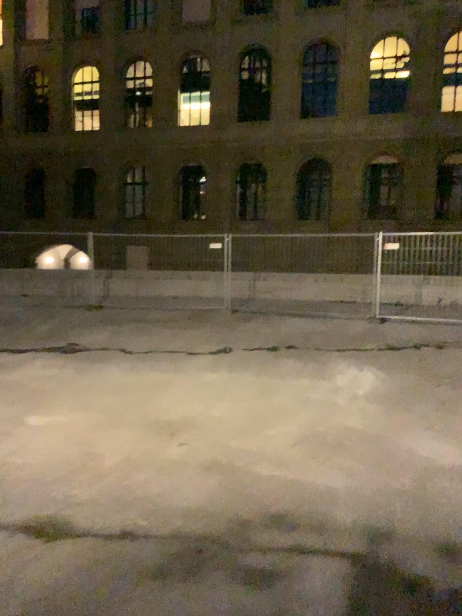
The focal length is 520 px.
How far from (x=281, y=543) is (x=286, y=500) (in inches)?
19.9

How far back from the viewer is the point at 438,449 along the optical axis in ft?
13.2

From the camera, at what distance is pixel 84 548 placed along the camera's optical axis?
277cm

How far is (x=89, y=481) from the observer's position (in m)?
3.58

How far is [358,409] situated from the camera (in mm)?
4941

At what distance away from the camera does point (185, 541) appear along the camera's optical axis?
2.83 metres

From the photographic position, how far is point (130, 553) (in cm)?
272

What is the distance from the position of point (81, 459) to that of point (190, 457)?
0.82 m

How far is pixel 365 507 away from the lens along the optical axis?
10.4ft

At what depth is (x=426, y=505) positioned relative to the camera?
3180 mm

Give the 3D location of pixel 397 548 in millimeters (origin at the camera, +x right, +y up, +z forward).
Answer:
(880, -1304, 2719)

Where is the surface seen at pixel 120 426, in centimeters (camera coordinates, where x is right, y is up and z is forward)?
(-99, -112, 465)

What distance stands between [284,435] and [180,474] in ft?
3.65

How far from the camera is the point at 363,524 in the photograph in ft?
9.76

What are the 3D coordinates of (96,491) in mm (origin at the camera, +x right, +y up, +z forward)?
(-892, -1265, 3439)
